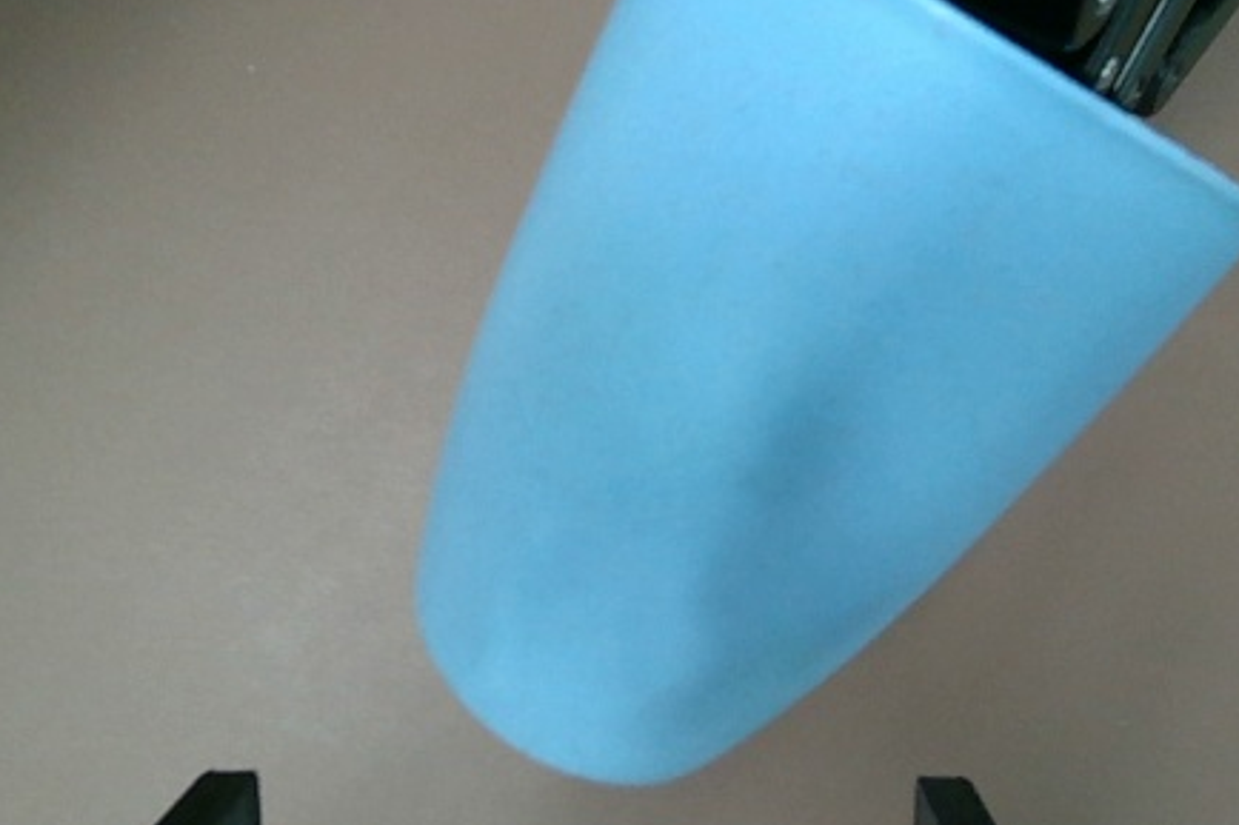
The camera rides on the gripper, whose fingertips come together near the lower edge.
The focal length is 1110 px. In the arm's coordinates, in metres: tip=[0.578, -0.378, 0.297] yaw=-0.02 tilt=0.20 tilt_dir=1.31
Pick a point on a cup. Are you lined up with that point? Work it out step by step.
Cup: at (826, 395)
Going straight down, the gripper lands at: (599, 700)
Gap right in the image ≈ 0.043 m
Gap up in the image ≈ 0.063 m
Image right, in the arm's axes = (cos(yaw), sin(yaw)) = (cos(-0.02), sin(-0.02)) = (1.000, -0.020)
Image up, in the arm's axes = (-sin(yaw), cos(yaw)) = (0.020, 1.000)
Move = gap right · image right + gap up · image up = 0.043 · (1.000, -0.020) + 0.063 · (0.020, 1.000) = (0.044, 0.062) m
Goal = tip + move = (0.578, -0.378) + (0.044, 0.062) = (0.622, -0.316) m
Distance to move = √(0.044² + 0.062²) = 0.076 m
Lined up (within 0.02 m)? 0.076 ≥ 0.02, so no
